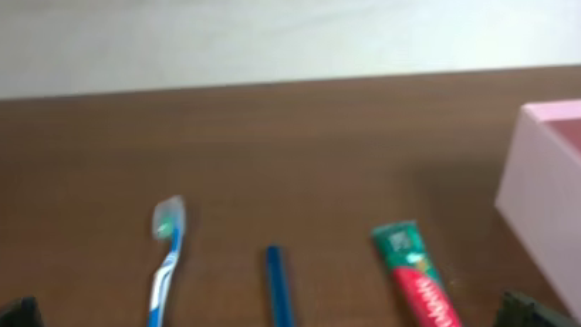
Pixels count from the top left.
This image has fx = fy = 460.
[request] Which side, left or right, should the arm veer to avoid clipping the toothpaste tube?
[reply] left
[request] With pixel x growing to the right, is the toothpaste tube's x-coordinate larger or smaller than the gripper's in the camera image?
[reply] larger
